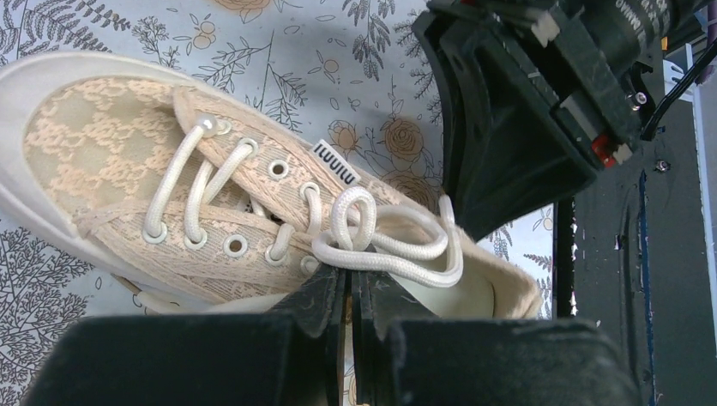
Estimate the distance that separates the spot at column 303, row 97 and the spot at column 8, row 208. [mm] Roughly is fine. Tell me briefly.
Around 147 millimeters, point to point.
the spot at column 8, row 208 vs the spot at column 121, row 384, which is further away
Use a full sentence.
The spot at column 8, row 208 is the more distant one.
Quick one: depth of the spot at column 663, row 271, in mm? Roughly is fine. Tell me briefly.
263 millimeters.
